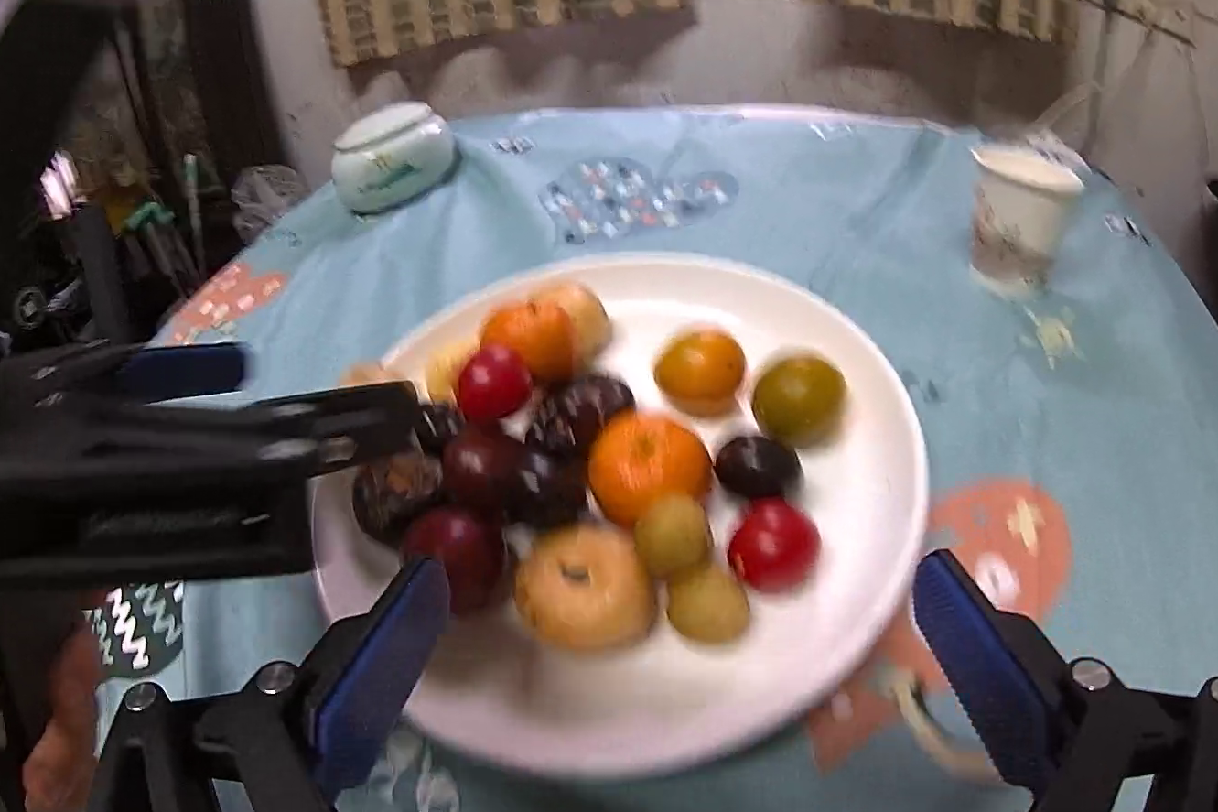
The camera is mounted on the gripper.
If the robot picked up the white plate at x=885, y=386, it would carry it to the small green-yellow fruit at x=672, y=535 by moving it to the left in the frame.
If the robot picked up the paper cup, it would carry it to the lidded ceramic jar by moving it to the left in the frame.
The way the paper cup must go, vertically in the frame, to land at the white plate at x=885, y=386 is down.
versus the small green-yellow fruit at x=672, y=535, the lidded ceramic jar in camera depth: farther
